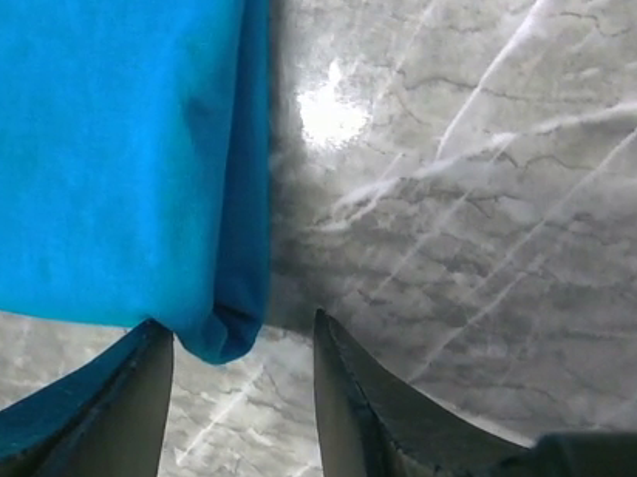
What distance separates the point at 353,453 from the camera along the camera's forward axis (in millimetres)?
81

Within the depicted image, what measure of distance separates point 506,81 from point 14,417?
0.097m

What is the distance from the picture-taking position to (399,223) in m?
0.131

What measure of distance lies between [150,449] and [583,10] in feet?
0.361

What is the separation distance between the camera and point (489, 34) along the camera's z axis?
109 millimetres

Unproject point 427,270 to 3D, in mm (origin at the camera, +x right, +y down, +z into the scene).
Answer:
(23, 7, 133)

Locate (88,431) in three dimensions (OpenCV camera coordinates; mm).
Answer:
(-30, 25, 77)

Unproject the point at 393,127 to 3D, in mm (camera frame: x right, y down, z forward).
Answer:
(15, -22, 123)

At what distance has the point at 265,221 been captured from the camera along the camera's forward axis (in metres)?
0.139

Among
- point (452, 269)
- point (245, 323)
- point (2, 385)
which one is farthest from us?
point (2, 385)

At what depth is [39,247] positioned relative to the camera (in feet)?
0.511

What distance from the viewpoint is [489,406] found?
14.1 centimetres

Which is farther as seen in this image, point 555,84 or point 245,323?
point 245,323

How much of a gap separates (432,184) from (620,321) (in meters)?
0.044

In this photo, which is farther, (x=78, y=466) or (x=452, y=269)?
(x=452, y=269)

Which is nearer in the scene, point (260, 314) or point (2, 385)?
point (260, 314)

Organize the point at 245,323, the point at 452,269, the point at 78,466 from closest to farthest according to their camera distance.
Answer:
the point at 78,466, the point at 452,269, the point at 245,323

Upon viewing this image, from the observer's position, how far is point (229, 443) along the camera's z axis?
0.604 ft

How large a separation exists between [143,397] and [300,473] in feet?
0.270

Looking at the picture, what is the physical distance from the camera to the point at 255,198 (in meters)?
0.136

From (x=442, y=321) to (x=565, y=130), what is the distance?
0.048m

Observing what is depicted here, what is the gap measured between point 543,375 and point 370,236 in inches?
1.84

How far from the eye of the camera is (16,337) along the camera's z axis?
20.9 centimetres
